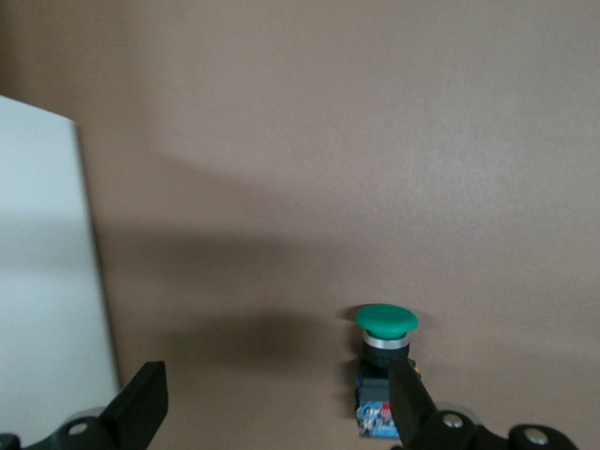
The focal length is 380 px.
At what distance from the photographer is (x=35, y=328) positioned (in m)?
0.215

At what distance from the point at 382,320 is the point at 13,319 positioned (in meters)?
0.206

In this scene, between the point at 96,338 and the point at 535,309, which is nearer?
the point at 535,309

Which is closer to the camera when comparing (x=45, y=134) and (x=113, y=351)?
(x=45, y=134)

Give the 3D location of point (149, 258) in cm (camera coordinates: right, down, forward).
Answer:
(-10.5, 2.4, 26.4)

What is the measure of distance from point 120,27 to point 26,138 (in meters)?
0.096

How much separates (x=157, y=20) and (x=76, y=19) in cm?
5.7

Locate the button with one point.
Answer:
(386, 330)

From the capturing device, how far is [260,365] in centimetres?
26.1

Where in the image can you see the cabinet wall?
[35,287]

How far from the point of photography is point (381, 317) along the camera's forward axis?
234mm

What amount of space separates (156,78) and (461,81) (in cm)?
20.0

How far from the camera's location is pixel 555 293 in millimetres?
238

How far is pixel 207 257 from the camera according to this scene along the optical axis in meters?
0.260

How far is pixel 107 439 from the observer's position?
99 millimetres

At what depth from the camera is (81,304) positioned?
0.256 metres

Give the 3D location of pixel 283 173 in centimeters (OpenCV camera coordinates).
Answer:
(-1.1, -3.4, 25.1)

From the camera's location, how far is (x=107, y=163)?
263 millimetres

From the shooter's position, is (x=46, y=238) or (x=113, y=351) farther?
(x=113, y=351)
